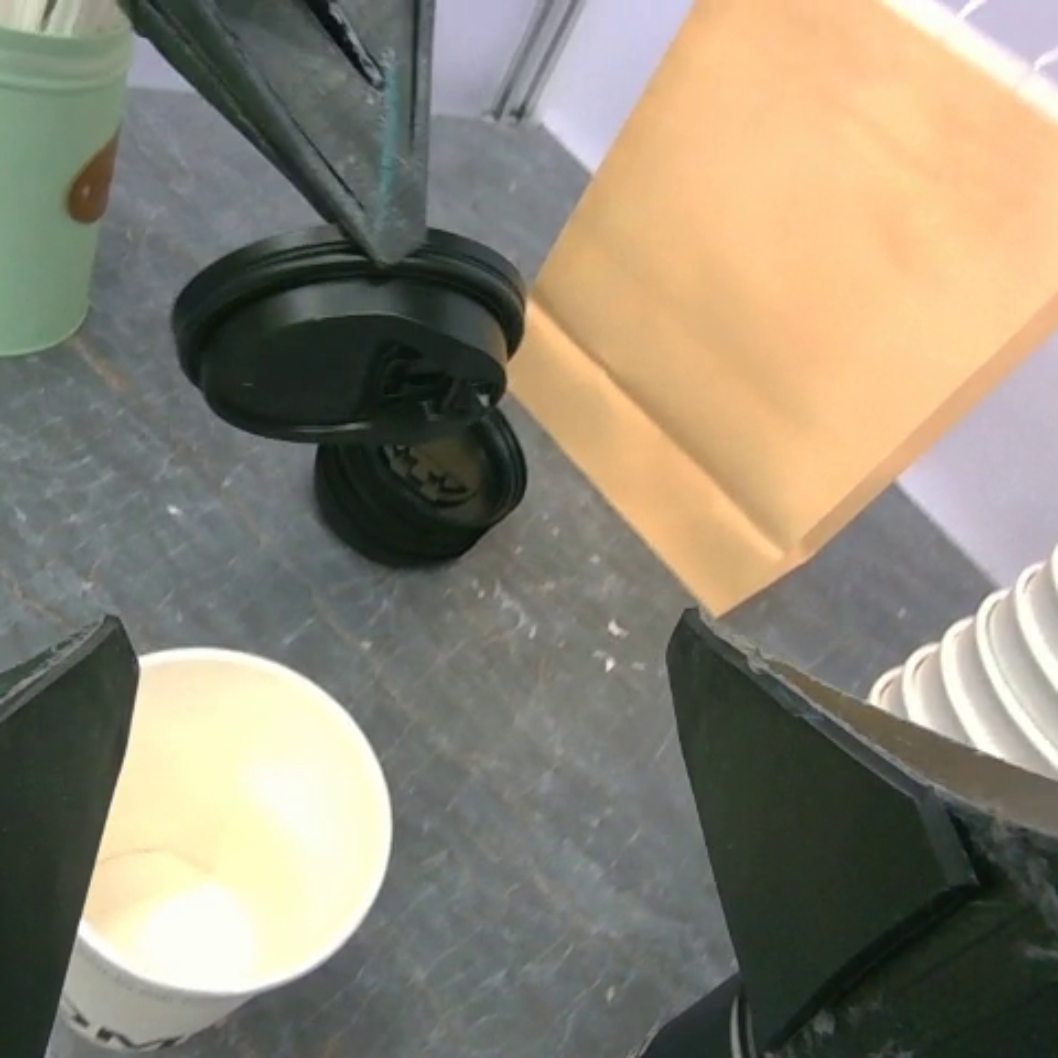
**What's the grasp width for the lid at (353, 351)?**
The true width of the lid at (353, 351) is 0.082 m.

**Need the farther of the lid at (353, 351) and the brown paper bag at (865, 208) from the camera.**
From the camera's viewpoint, the farther of the lid at (353, 351) and the brown paper bag at (865, 208) is the brown paper bag.

